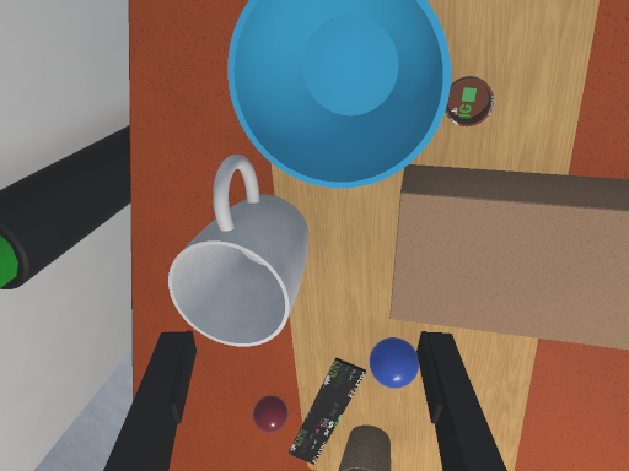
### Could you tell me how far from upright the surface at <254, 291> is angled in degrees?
7

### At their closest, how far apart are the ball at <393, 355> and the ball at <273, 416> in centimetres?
11.4

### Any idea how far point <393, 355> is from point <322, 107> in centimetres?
20.8

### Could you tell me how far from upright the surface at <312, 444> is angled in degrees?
90

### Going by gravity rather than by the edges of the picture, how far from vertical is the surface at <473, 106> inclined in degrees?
89

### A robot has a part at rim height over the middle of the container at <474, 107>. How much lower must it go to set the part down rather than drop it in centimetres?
1.3

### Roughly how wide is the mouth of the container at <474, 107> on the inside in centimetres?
2.8

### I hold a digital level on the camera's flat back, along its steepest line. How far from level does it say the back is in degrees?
31

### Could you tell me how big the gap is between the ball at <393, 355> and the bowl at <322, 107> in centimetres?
16.2

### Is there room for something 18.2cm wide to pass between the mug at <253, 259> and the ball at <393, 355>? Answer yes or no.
no

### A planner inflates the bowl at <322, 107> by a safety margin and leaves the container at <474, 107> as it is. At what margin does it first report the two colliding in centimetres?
1.3

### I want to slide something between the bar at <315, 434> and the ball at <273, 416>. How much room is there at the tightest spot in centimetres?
2.1

